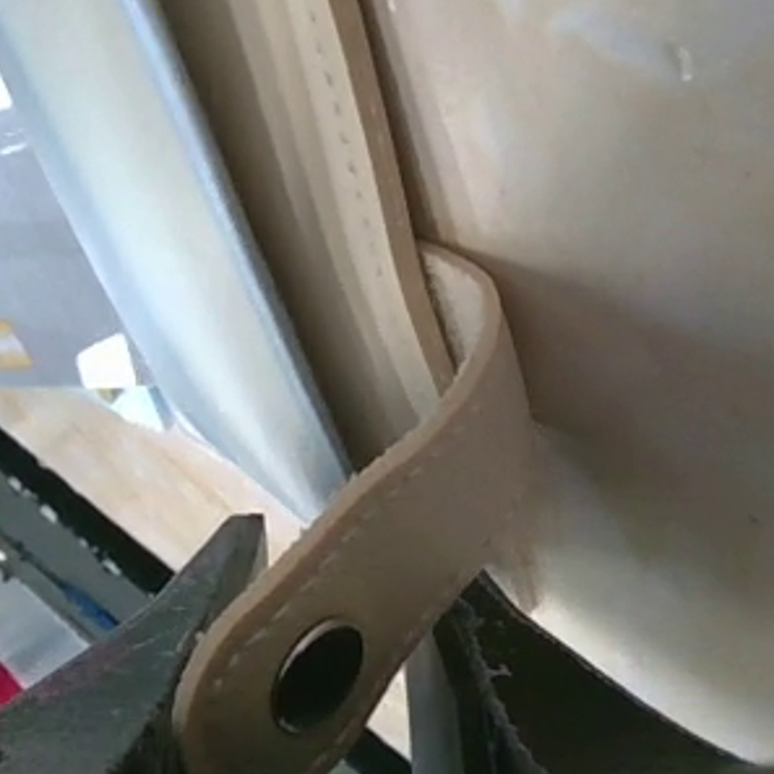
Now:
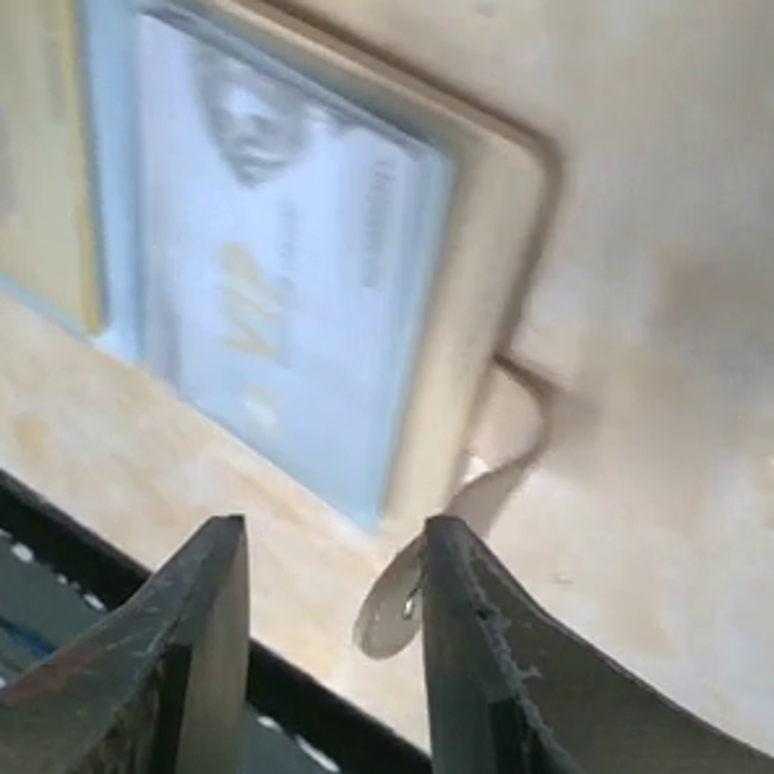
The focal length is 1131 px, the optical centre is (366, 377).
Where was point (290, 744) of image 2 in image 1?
hidden
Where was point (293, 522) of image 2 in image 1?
[223, 508]
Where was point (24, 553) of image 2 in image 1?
[50, 514]
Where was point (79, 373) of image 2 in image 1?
hidden
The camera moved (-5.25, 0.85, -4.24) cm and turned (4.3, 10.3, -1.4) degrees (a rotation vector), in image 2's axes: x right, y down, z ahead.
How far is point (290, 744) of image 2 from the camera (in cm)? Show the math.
Same point in image 1: hidden, so can't triangulate
Depth by eye ≈ 32.8 cm
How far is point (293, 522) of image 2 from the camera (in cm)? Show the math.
Same point in image 1: (223, 508)
Lens distortion: small
Without the rotation = (223, 508) rotated by (-4.3, -10.3, 1.4) degrees = (2, 596)
Disparity in x = 2 - 293 = -291 px
Pixels from centre = 2 - 366 = -364 px
Depth = (focal length * move right - pixels from centre * move ahead) / disparity = (1131 * (-5.25) - (-364) * (-4.24)) / (-291) = (-5937.75 - 1543.36) / (-291) = -7481.11 / (-291) = 25.7 cm
